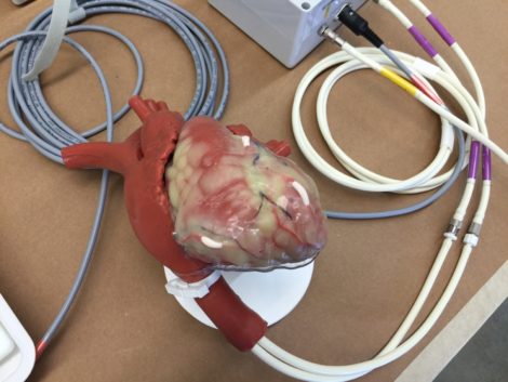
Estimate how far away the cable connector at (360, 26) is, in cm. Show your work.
Opposite edges: (340, 9), (381, 46)
Physical size ≈ 5.4 cm
Size in pixels = √((381 − 340)² + (46 − 9)²) = 55 px
Focal length ≈ 430 px
Distance = focal length × physical size ÷ size in pixels = 430 × 5.4 ÷ 55 = 42.2 cm
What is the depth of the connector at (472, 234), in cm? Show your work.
Opposite edges: (477, 222), (468, 245)
Physical size ≈ 2.0 cm
Size in pixels = √((477 − 468)² + (245 − 222)²) = 25 px
Distance = focal length × physical size ÷ size in pixels = 430 × 2.0 ÷ 25 = 34.4 cm
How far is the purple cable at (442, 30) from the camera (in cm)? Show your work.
Opposite edges: (428, 15), (452, 44)
Physical size ≈ 3.9 cm
Size in pixels = √((452 − 428)² + (44 − 15)²) = 38 px
Distance = focal length × physical size ÷ size in pixels = 430 × 3.9 ÷ 38 = 44.1 cm
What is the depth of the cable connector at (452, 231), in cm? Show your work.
Opposite edges: (458, 219), (450, 240)
Physical size ≈ 1.8 cm
Size in pixels = √((458 − 450)² + (240 − 219)²) = 22 px
Distance = focal length × physical size ÷ size in pixels = 430 × 1.8 ÷ 22 = 35.2 cm
